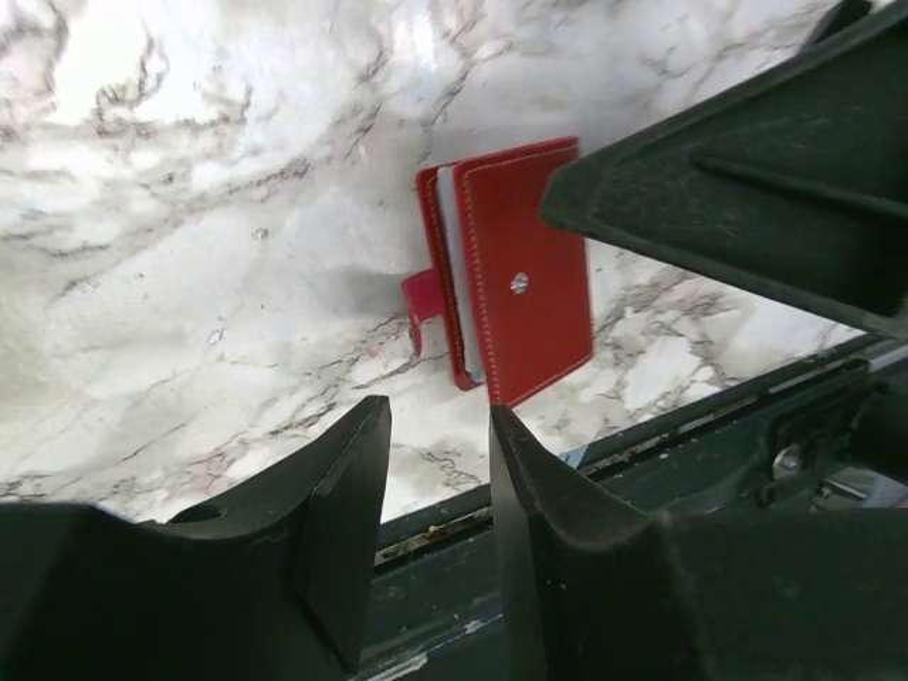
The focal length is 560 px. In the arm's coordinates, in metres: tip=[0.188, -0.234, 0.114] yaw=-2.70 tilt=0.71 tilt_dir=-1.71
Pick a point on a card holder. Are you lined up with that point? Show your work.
Card holder: at (505, 283)
Where the gripper would land if lowered vertically: (341, 329)
Gap right in the image ≈ 0.061 m
Gap up in the image ≈ 0.020 m
Image right, in the arm's axes = (cos(yaw), sin(yaw)) = (cos(-2.70), sin(-2.70)) = (-0.904, -0.427)
Image up, in the arm's axes = (-sin(yaw), cos(yaw)) = (0.427, -0.904)
Move = gap right × image right + gap up × image up = 0.061 × (-0.904, -0.427) + 0.020 × (0.427, -0.904) = (-0.047, -0.044) m
New position = tip + move = (0.188, -0.234) + (-0.047, -0.044) = (0.141, -0.278) m
Length of the move = √((-0.047)² + (-0.044)²) = 0.064 m
Lined up (within 0.02 m)? 0.064 ≥ 0.02, so no
